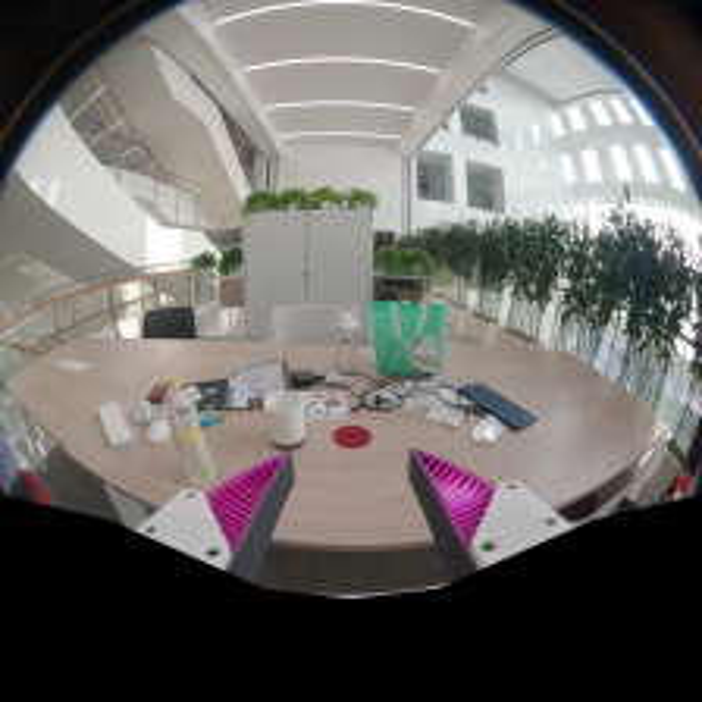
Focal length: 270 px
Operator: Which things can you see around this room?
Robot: A table, mug, bottles, bag, cables, chairs, cabinet and plants.
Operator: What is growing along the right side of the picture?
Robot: A row of leafy green plants
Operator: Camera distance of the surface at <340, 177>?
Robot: Around 24.9 feet.
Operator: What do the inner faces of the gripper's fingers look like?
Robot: They are bright magenta with a row of ridges.
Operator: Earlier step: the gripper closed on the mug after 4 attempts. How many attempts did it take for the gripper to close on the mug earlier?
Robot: It took 4 attempts.
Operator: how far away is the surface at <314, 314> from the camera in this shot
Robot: Around 4.5 feet.
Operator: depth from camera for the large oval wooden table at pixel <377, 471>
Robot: Around 1.7 feet.
